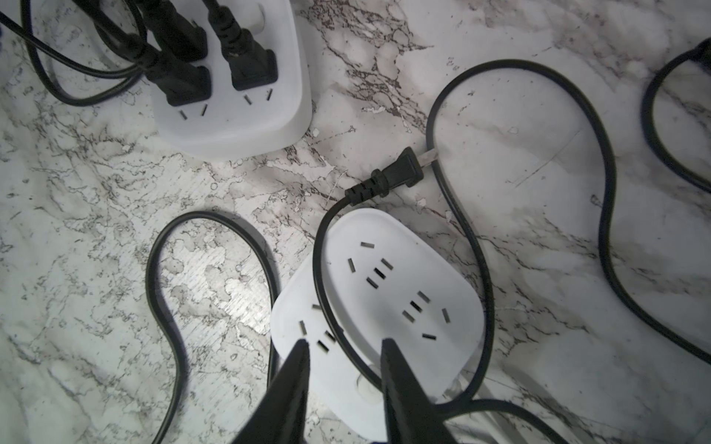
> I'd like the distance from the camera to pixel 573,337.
About 0.15 metres.
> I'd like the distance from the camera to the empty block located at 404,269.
About 0.14 metres.
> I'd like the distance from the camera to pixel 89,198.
About 0.19 metres.
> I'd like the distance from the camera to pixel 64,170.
About 0.19 metres.
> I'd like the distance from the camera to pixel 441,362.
About 0.13 metres.
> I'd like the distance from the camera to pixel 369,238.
About 0.14 metres.
